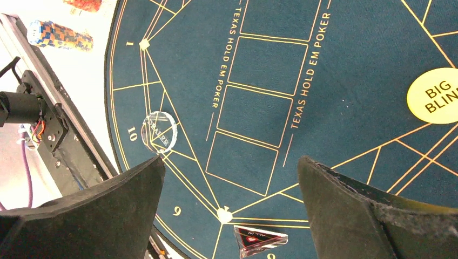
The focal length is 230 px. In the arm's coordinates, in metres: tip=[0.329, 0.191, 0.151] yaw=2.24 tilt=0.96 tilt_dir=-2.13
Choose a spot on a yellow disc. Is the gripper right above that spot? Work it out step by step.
Yellow disc: at (435, 95)
Where the gripper would land: (283, 148)
Gap right in the picture: about 0.141 m
Gap up in the picture: about 0.051 m
Picture right, in the arm's axes = (cos(yaw), sin(yaw)) = (cos(2.24), sin(2.24)) = (-0.620, 0.784)
Picture up, in the arm's axes = (-sin(yaw), cos(yaw)) = (-0.784, -0.620)
Move = gap right * picture right + gap up * picture up = 0.141 * (-0.620, 0.784) + 0.051 * (-0.784, -0.620) = (-0.127, 0.079) m
Goal = tip + move = (0.329, 0.191) + (-0.127, 0.079) = (0.202, 0.270) m
Length of the move = sqrt((-0.127)^2 + 0.079^2) = 0.150 m
Lined up (within 0.02 m)? 0.150 >= 0.02, so no
